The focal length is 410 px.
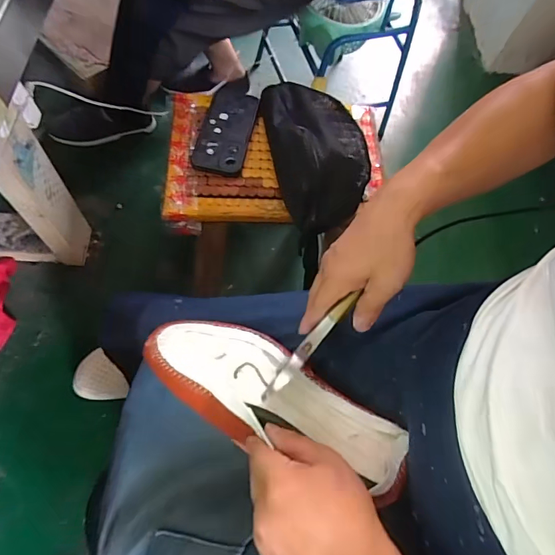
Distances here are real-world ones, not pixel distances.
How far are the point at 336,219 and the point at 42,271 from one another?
0.755 meters

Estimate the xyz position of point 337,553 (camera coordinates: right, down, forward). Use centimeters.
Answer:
(4.2, 18.6, 30.0)

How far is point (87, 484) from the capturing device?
889mm

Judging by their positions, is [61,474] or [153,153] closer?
[61,474]

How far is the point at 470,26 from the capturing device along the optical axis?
62.67 inches

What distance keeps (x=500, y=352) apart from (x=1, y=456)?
0.973 meters

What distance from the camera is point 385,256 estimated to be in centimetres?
35.2

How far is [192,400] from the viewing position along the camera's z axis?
41.0cm

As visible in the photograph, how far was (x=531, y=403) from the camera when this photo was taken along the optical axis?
27.4 centimetres

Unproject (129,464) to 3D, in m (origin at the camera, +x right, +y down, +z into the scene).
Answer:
(-0.155, 0.195, 0.466)

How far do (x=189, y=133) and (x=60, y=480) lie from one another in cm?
73.9

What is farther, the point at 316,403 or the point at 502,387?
the point at 316,403

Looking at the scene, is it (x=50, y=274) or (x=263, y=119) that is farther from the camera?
(x=50, y=274)

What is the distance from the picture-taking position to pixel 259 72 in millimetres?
1324

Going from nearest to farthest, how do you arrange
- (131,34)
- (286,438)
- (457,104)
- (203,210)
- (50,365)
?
1. (286,438)
2. (203,210)
3. (131,34)
4. (50,365)
5. (457,104)

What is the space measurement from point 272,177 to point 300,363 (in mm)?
359

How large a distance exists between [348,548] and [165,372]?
0.217m

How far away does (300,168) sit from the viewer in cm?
57.6

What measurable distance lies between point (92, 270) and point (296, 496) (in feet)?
2.910

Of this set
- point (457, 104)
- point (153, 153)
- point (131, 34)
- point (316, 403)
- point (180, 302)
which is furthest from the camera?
point (457, 104)

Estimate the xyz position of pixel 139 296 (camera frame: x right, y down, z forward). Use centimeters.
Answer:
(-18.1, 2.1, 55.9)

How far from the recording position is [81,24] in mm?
1245

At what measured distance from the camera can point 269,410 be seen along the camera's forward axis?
0.394 meters
